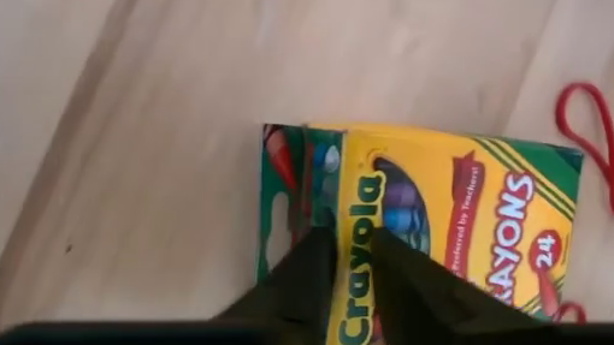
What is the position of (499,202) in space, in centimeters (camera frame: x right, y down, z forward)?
(5.5, 0.9, 11.0)

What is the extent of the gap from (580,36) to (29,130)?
0.622 ft

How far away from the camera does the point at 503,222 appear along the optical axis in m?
0.112

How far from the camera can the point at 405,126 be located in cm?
12.6

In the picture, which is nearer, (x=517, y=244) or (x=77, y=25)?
(x=77, y=25)

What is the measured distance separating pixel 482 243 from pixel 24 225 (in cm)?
11.7

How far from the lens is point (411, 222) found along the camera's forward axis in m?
0.099

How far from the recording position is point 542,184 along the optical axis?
0.116 m

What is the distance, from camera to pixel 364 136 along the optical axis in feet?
0.300

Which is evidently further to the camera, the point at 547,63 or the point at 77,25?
the point at 547,63

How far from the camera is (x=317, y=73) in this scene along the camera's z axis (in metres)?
0.113

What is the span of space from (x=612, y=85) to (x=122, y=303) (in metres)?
0.204

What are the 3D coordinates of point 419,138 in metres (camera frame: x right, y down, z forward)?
(0.028, -0.008, 0.098)

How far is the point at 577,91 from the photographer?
0.515 feet

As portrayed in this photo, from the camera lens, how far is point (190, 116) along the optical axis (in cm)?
10.1

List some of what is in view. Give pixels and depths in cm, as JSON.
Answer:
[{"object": "yellow crayon box", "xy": [455, 220], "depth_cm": 10.4}]

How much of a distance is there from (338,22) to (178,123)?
5.4cm

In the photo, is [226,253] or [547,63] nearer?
[226,253]
